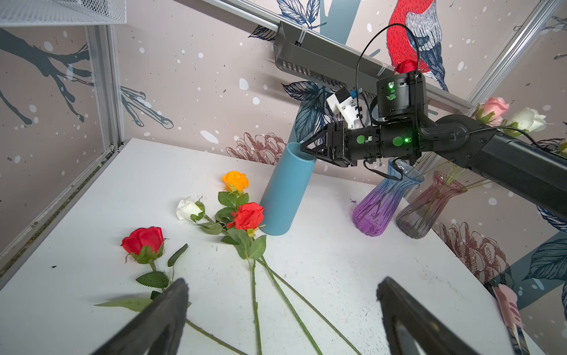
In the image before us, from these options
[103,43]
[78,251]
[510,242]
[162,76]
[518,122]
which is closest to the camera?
[78,251]

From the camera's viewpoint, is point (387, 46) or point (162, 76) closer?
point (162, 76)

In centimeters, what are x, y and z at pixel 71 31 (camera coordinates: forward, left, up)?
(41.7, 44.4, 27.7)

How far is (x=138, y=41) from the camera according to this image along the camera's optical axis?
51.7 centimetres

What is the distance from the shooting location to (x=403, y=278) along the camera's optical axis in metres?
0.543

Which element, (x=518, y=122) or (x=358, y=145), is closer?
(x=358, y=145)

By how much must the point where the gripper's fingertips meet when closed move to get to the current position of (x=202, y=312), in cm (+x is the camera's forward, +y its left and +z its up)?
(24.0, 13.3, -16.8)

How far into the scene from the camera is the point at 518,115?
440 millimetres

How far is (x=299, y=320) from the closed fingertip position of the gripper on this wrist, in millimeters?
346

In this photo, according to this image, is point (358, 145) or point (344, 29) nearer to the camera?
point (358, 145)

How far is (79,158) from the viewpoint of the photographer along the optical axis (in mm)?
506

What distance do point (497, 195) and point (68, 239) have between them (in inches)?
45.47

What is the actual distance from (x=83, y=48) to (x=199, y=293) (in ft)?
1.873

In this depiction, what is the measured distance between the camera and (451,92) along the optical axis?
2.495 ft

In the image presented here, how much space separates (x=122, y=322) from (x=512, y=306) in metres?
0.918

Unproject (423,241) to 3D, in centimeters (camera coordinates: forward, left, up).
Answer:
(71.4, -50.8, -22.8)

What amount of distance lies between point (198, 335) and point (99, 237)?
9.89 inches

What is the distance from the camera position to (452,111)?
0.799 metres

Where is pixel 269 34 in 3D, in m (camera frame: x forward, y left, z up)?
(0.568, 0.037, 0.368)

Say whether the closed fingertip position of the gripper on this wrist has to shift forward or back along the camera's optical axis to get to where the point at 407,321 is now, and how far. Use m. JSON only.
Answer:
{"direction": "back", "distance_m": 0.021}

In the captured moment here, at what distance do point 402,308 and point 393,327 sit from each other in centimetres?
1.3

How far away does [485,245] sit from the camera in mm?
689

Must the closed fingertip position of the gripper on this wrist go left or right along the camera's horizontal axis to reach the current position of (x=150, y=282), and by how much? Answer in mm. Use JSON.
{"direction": "left", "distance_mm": 213}

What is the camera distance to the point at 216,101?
2.089 feet

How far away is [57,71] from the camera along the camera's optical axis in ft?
1.315

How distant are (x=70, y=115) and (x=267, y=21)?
1.678ft

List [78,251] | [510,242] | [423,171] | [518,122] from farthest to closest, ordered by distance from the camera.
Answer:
[423,171]
[510,242]
[518,122]
[78,251]
